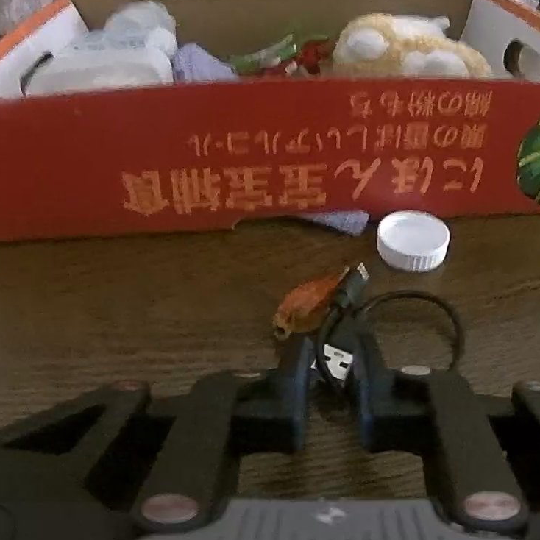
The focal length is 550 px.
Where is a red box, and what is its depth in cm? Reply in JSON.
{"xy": [264, 169], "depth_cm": 22.3}
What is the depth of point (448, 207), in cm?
24.9
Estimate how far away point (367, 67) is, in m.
0.322
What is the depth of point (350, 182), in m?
0.233
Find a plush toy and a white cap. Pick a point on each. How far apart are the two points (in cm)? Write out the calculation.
Plush toy: at (411, 48), depth ≈ 31.7 cm
White cap: at (413, 240), depth ≈ 22.7 cm
Offset in the image plane ≈ 11.1 cm
Depth offset = 31.7 - 22.7 = 9.0 cm
Straight-line distance = √(offset in the image plane² + depth offset²) = √(11.1² + 9.0²) = 14.3 cm
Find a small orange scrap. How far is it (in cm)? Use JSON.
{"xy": [304, 302], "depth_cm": 18.8}
